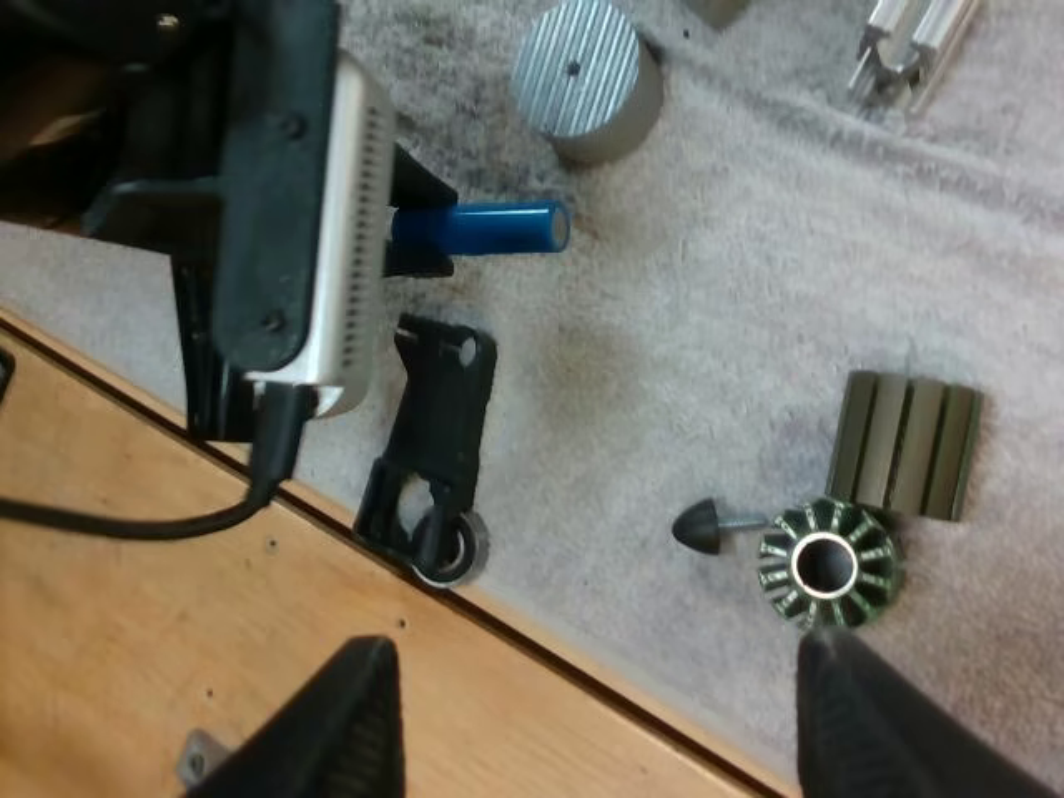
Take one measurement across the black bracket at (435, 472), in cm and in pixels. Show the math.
Real size ≈ 9.7 cm
Endpoints: (414, 573), (467, 326)
Apparent size = √((467 - 414)² + (573 - 326)²) = 253 px
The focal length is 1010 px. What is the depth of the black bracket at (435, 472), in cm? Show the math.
Depth = focal length × real size / apparent size = 1010 × 9.7 / 253 = 38.7 cm
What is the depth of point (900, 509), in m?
0.302
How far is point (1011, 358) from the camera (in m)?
0.321
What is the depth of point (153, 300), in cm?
46.0
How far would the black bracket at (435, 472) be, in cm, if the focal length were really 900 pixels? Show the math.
Depth = focal length × real size / apparent size = 900 × 9.7 / 253 = 34.5 cm
